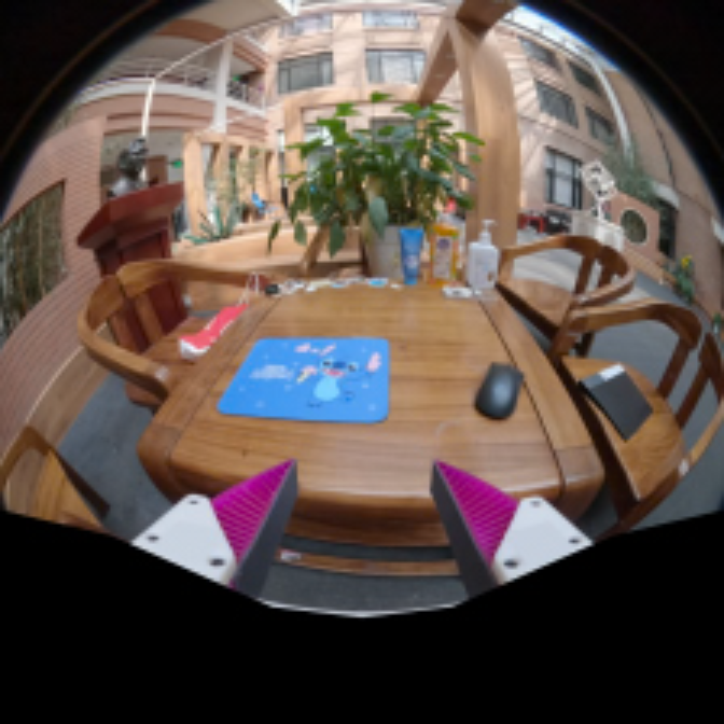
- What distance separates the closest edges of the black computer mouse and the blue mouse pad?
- 12.8 cm
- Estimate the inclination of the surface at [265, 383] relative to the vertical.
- 90°
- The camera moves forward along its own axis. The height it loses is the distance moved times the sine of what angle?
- 36°
